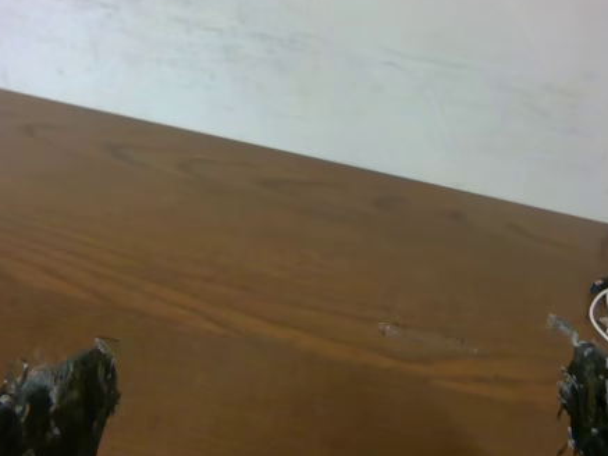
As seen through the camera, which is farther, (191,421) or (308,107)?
(308,107)

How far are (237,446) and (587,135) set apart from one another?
537 mm

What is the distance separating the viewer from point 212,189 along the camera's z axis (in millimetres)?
508

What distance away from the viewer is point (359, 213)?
51.1 centimetres

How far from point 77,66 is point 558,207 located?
26.98 inches

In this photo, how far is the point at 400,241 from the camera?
1.549 feet

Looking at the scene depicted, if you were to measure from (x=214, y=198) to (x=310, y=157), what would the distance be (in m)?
0.18

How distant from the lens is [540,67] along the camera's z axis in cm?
51.2

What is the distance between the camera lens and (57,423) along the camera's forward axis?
0.271 ft

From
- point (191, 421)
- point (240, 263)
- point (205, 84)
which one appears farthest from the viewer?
point (205, 84)

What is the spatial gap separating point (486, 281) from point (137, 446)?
0.33m

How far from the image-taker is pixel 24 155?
20.29 inches

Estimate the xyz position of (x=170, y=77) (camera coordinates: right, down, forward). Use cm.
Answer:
(-17.7, -20.2, 61.4)

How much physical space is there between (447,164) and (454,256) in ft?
0.59

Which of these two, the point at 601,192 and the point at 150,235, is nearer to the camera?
the point at 150,235

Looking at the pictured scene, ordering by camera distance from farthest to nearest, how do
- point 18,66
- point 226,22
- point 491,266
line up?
1. point 18,66
2. point 226,22
3. point 491,266

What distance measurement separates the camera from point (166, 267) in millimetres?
384

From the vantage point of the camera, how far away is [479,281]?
1.407 feet

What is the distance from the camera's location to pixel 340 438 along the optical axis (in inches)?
10.61

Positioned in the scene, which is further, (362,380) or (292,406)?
(362,380)

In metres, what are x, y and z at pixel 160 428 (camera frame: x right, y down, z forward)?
(-0.081, 0.115, 0.261)

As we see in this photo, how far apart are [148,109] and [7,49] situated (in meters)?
0.21

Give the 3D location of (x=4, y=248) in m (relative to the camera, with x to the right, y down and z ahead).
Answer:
(-0.242, 0.016, 0.378)
